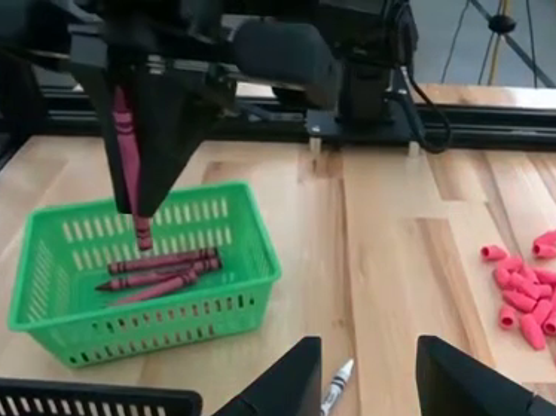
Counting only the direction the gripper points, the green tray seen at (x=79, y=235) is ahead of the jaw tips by 239 millimetres.
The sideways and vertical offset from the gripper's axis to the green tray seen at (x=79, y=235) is 193 millimetres left and 43 millimetres down.
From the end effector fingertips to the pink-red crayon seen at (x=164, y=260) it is 293 millimetres.
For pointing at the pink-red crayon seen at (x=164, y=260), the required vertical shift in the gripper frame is down.
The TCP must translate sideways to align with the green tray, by 193 millimetres left.
